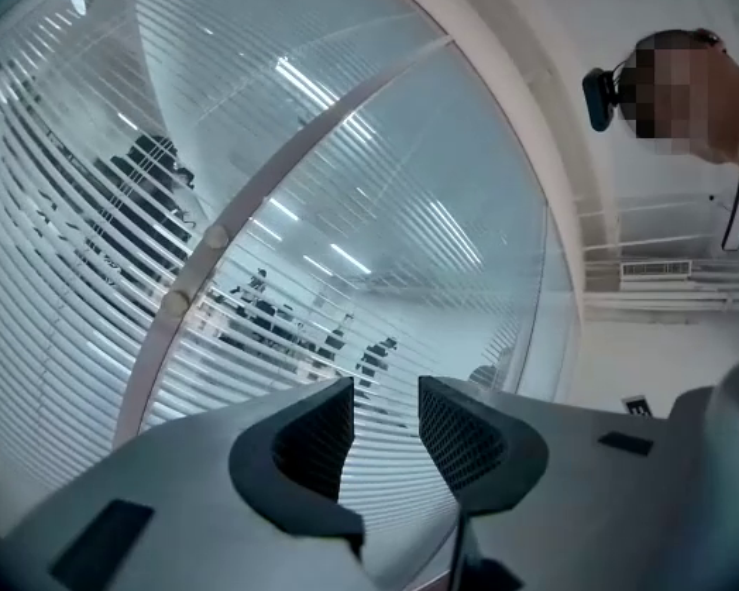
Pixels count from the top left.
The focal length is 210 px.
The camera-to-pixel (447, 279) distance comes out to 47.8 cm.
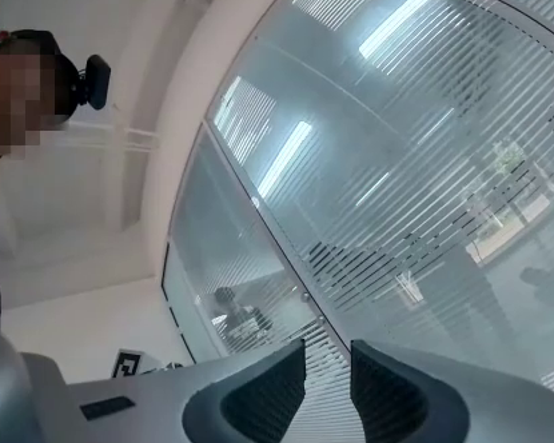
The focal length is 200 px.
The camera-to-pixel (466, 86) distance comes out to 27.8 cm.
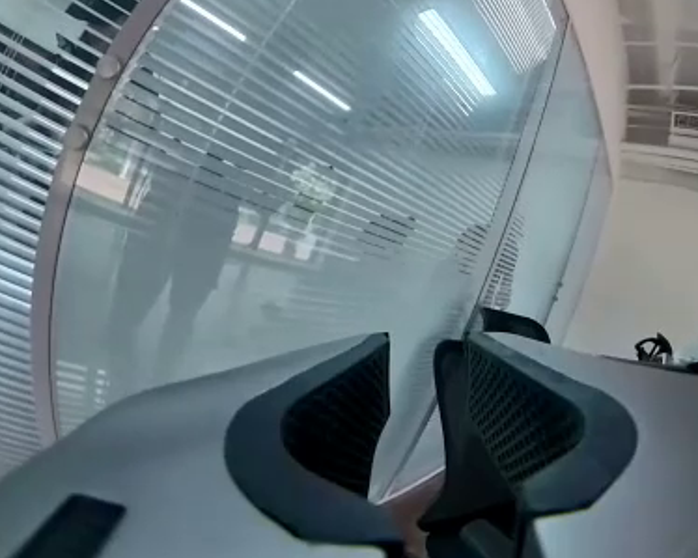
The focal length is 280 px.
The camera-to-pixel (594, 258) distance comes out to 193.0 cm.
